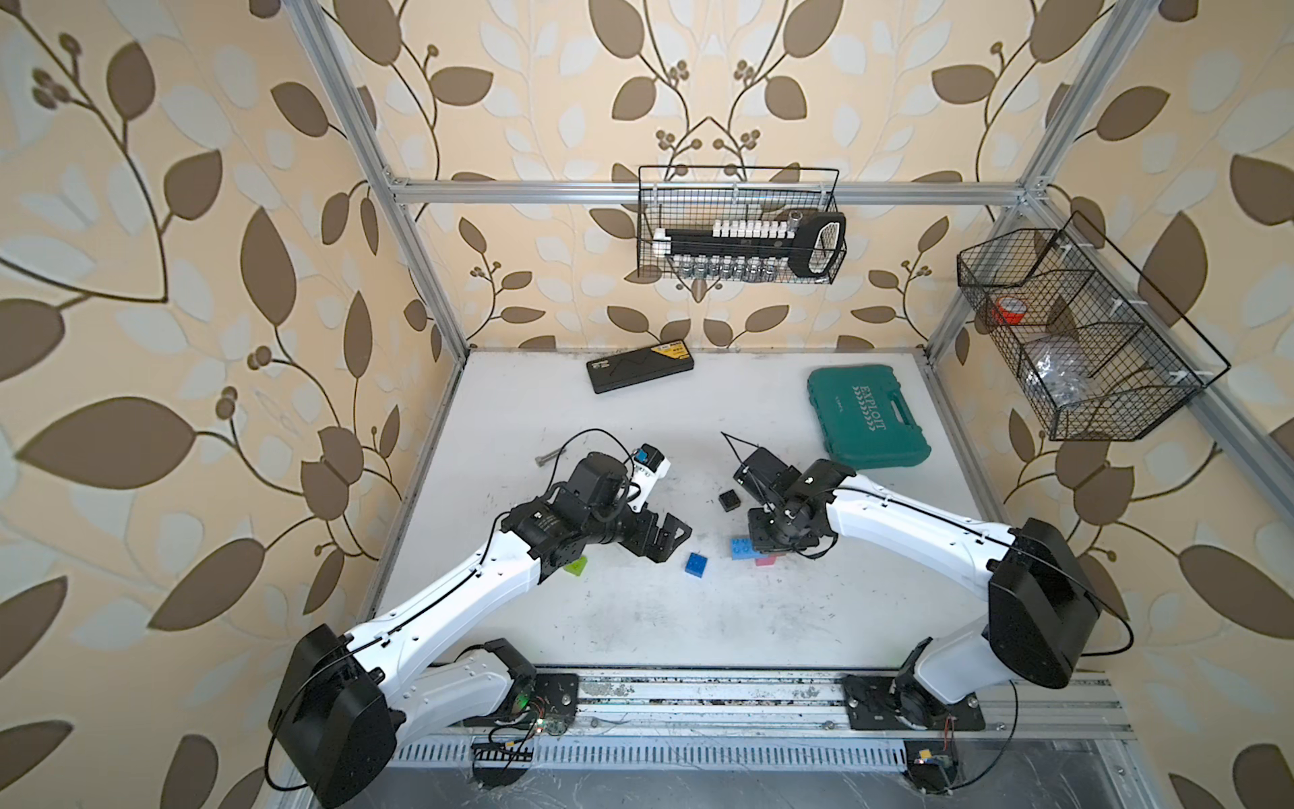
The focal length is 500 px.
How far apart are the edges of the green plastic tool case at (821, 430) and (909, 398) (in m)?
0.222
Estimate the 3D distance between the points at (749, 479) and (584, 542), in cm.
24.3
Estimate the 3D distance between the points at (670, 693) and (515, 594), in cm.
37.5
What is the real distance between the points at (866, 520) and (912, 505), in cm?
5.1
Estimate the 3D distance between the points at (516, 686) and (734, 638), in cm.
35.7
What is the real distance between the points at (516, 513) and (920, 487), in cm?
80.8
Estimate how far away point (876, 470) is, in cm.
101.1
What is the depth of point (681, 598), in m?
0.863
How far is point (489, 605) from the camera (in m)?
0.505
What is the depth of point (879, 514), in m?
0.550
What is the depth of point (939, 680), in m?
0.615
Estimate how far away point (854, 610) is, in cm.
84.5
